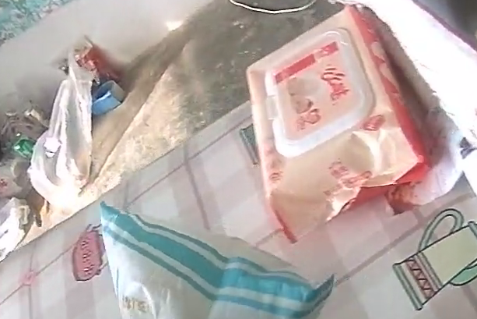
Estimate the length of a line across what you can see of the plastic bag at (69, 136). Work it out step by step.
Real size ≈ 41.8 cm
Edges: (50, 203), (88, 72)
Apparent size = √((88 − 50)² + (203 − 72)²) = 136 px
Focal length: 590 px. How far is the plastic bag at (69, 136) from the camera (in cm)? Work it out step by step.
Depth = focal length × real size / apparent size = 590 × 41.8 / 136 = 181.3 cm
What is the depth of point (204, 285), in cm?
13.6
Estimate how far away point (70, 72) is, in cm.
174.6
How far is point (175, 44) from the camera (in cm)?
184.8
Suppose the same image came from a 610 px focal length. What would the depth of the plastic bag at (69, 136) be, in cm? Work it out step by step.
Depth = focal length × real size / apparent size = 610 × 41.8 / 136 = 187.5 cm
